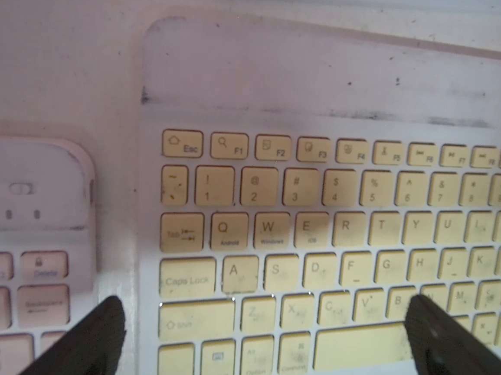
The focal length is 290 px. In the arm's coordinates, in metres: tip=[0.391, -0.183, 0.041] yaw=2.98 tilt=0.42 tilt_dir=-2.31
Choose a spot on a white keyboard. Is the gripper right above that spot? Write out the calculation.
White keyboard: at (357, 167)
Where the gripper would land: (250, 274)
Error right in the picture: about 0.046 m
Error up in the picture: about 0.040 m
Picture right, in the arm's axes = (cos(yaw), sin(yaw)) = (cos(2.98), sin(2.98)) = (-0.987, 0.161)
Picture up, in the arm's axes = (-sin(yaw), cos(yaw)) = (-0.161, -0.987)
Move = error right * picture right + error up * picture up = 0.046 * (-0.987, 0.161) + 0.040 * (-0.161, -0.987) = (-0.052, -0.032) m
New position = tip + move = (0.391, -0.183) + (-0.052, -0.032) = (0.339, -0.215) m
Length of the move = sqrt((-0.052)^2 + (-0.032)^2) = 0.061 m
Lined up (within 0.02 m)? 0.061 >= 0.02, so no
